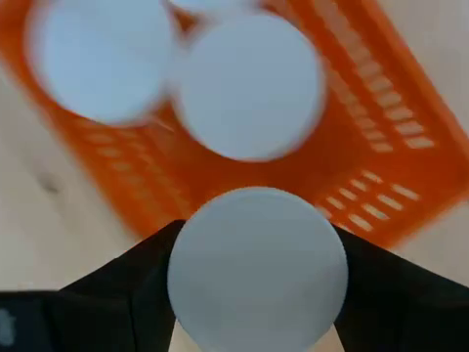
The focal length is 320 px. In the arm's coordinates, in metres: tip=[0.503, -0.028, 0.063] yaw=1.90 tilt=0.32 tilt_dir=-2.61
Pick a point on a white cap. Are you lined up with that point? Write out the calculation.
White cap: pixel (258, 273)
Where the gripper would land: (252, 234)
Gap right in the image ≈ 0.001 m
Gap up in the image ≈ -0.003 m
Image right, in the arm's axes = (cos(yaw), sin(yaw)) = (cos(1.90), sin(1.90)) = (-0.323, 0.946)
Image up, in the arm's axes = (-sin(yaw), cos(yaw)) = (-0.946, -0.323)
Move = gap right * image right + gap up * image up = 0.001 * (-0.323, 0.946) + (-0.003) * (-0.946, -0.323) = (0.003, 0.002) m
New position = tip + move = (0.503, -0.028) + (0.003, 0.002) = (0.506, -0.026) m
Distance to move = sqrt(0.003^2 + 0.002^2) = 0.004 m
Lined up (within 0.02 m)? 0.004 < 0.02, so yes
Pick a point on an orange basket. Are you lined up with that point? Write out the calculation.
Orange basket: pixel (384, 166)
Where the gripper would land: (252, 234)
Gap right in the image ≈ 0.063 m
Gap up in the image ≈ 0.024 m
Image right, in the arm's axes = (cos(yaw), sin(yaw)) = (cos(1.90), sin(1.90)) = (-0.323, 0.946)
Image up, in the arm's axes = (-sin(yaw), cos(yaw)) = (-0.946, -0.323)
Move = gap right * image right + gap up * image up = 0.063 * (-0.323, 0.946) + 0.024 * (-0.946, -0.323) = (-0.043, 0.052) m
New position = tip + move = (0.503, -0.028) + (-0.043, 0.052) = (0.460, 0.024) m
Distance to move = sqrt((-0.043)^2 + 0.052^2) = 0.067 m
Lined up (within 0.02 m)? 0.067 >= 0.02, so no
